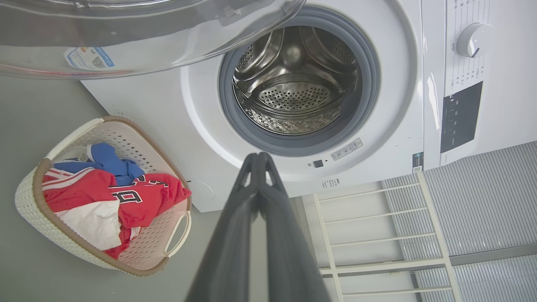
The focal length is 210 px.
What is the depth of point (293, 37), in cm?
73.3
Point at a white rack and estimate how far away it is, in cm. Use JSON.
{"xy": [409, 265], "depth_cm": 141.6}
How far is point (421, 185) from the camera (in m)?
1.524
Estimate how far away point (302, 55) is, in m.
0.771
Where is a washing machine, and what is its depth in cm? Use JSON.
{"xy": [308, 95], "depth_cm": 82.6}
